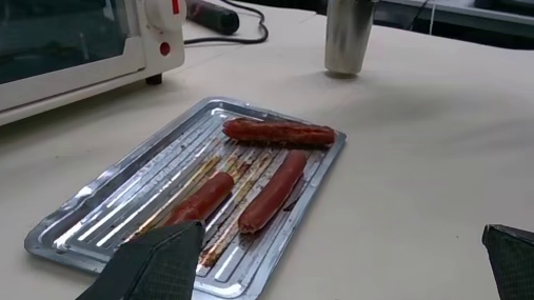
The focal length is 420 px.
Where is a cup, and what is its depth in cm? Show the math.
Pixel: (350, 15)
Edges: (327, 32), (368, 38)
Apparent span = √((368 - 327)² + (38 - 32)²) = 41 px
True span ≈ 4.8 cm
Depth = focal length · true span / apparent span = 420 · 4.8 / 41 = 49.2 cm
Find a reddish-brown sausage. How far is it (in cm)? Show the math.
Pixel: (202, 203)
Edges: (193, 195), (210, 215)
Apparent span = √((210 - 193)² + (215 - 195)²) = 26 px
True span ≈ 1.7 cm
Depth = focal length · true span / apparent span = 420 · 1.7 / 26 = 27.5 cm
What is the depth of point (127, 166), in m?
0.29
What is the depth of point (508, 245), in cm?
9.2
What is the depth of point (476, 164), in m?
0.36
